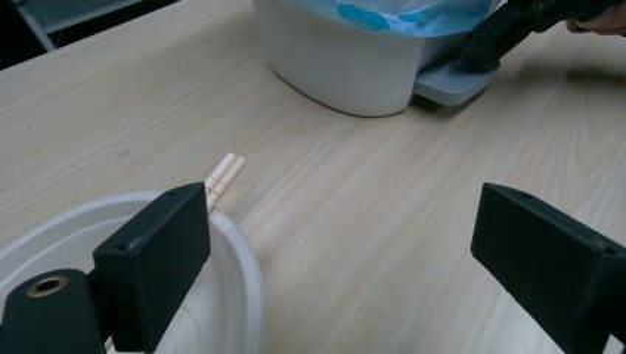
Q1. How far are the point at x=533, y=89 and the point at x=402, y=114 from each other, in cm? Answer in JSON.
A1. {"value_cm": 11.7}

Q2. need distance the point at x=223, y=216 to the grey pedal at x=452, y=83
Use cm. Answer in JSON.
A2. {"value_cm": 19.0}

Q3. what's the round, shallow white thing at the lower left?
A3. a plate or shallow bowl

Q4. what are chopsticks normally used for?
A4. picking up and eating food

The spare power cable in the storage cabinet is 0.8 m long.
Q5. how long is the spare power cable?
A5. 0.8 m

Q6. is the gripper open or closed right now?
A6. The gripper is open.

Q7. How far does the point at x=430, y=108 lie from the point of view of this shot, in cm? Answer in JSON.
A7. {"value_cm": 26.1}

